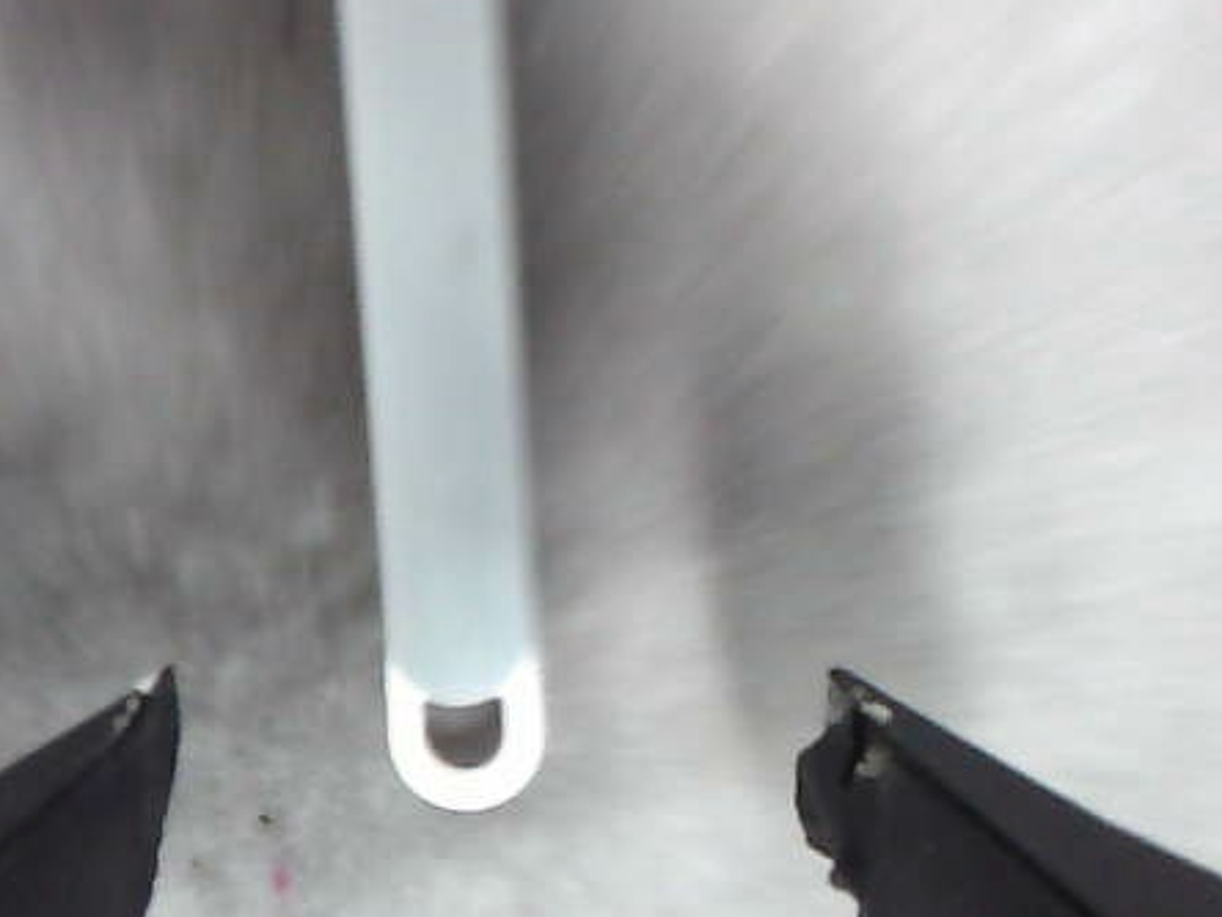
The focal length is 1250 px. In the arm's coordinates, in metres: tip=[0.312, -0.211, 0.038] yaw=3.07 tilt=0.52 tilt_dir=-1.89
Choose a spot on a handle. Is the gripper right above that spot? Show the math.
Handle: pixel (425, 296)
Going straight down, the gripper lands at: (468, 704)
Error right in the image ≈ -0.006 m
Error up in the image ≈ 0.054 m
Image right, in the arm's axes = (cos(yaw), sin(yaw)) = (cos(3.07), sin(3.07)) = (-0.997, 0.072)
Image up, in the arm's axes = (-sin(yaw), cos(yaw)) = (-0.072, -0.997)
Move = error right × image right + error up × image up = -0.006 × (-0.997, 0.072) + 0.054 × (-0.072, -0.997) = (0.002, -0.054) m
Goal = tip + move = (0.312, -0.211) + (0.002, -0.054) = (0.314, -0.265) m
Length of the move = √(0.002² + (-0.054)²) = 0.054 m
Lined up (within 0.02 m)? 0.054 ≥ 0.02, so no
